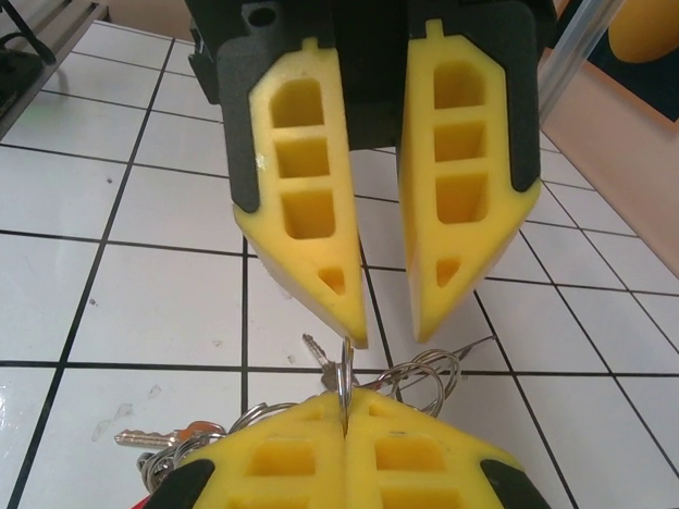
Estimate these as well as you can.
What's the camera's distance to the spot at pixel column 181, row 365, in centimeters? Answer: 25.3 centimeters
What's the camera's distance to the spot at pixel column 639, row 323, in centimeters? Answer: 41.5 centimeters
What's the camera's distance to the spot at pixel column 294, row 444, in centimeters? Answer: 7.0 centimeters
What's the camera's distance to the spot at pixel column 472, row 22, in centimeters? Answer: 9.3 centimeters
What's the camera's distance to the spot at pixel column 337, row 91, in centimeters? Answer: 9.4 centimeters
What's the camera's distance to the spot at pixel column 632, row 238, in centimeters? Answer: 54.3 centimeters
